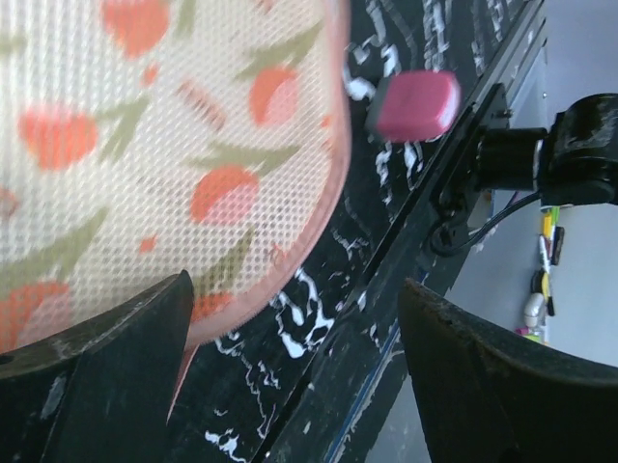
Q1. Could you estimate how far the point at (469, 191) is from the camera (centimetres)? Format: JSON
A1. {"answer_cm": 41.4}

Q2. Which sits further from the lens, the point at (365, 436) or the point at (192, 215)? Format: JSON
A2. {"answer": "point at (365, 436)"}

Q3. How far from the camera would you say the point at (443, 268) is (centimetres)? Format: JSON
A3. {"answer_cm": 41.6}

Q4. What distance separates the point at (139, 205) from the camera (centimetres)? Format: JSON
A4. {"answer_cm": 13.7}

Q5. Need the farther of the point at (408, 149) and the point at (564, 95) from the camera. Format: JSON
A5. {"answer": "point at (564, 95)"}

